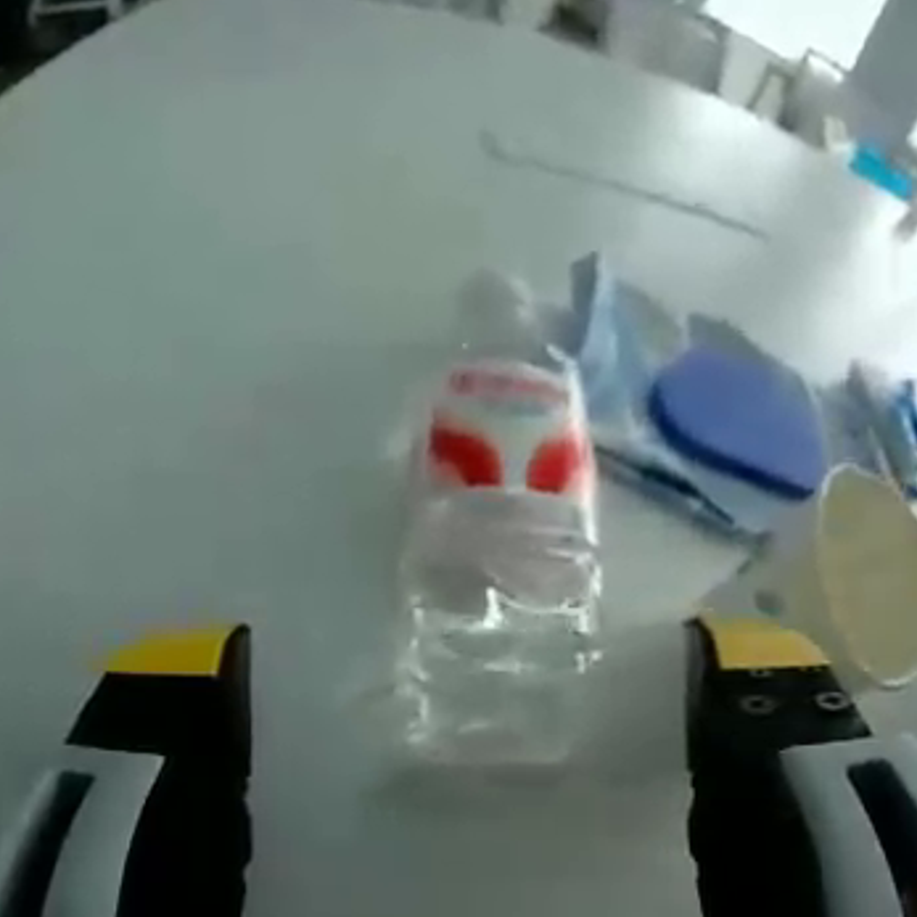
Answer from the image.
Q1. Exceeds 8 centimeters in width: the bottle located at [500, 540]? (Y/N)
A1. N

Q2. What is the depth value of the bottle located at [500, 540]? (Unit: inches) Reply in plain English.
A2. Measured from the camera, the bottle located at [500, 540] is 5.2 inches away.

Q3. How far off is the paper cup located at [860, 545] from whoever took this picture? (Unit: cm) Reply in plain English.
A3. The paper cup located at [860, 545] has a depth from the camera of 13.6 centimeters.

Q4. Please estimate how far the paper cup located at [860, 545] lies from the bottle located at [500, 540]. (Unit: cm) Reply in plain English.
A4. A straight line from the paper cup located at [860, 545] to the bottle located at [500, 540] would be 11.6 centimeters long.

